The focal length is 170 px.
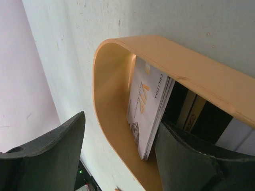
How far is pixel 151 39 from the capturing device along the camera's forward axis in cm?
11.7

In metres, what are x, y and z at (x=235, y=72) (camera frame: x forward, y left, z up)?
(0.090, -0.056, 0.012)

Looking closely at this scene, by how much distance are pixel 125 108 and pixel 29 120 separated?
0.74 metres

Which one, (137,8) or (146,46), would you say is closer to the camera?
(146,46)

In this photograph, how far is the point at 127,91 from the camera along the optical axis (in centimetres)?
17.9

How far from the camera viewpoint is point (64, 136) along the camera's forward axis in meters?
0.09

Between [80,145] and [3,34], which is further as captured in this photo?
[3,34]

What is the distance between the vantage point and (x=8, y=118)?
0.71 meters

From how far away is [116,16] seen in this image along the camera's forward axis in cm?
17.1

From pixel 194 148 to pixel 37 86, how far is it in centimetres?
79.1

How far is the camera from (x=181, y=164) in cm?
8.0

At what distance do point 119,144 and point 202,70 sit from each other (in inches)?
4.22

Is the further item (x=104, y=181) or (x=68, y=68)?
(x=104, y=181)

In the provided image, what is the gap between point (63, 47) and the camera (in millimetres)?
349

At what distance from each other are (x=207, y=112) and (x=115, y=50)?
8.2 cm

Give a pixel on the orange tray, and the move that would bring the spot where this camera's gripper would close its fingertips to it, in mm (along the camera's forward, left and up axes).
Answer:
[188, 75], offset (-69, -36, 26)

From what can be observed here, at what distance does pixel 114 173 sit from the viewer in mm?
357

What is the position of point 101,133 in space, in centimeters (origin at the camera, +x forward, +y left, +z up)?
(33.8, 5.3, -7.4)
